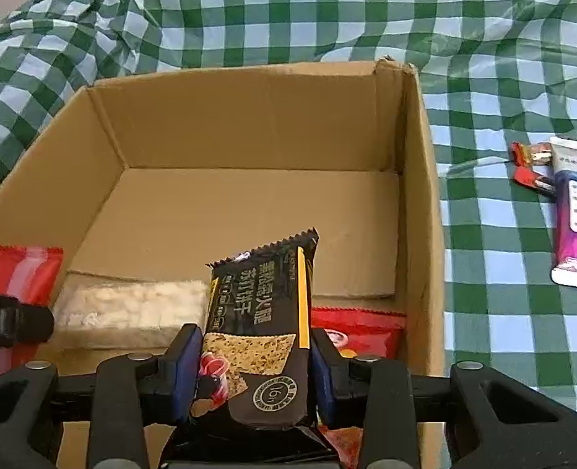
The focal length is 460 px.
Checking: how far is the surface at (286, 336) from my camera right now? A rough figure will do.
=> ~13 cm
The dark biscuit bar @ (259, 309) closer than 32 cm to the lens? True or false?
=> true
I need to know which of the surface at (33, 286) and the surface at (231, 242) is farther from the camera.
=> the surface at (231, 242)
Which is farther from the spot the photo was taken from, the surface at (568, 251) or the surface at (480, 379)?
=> the surface at (568, 251)
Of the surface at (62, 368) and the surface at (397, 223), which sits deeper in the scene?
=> the surface at (397, 223)
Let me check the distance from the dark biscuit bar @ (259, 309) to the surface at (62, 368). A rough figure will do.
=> ~21 cm
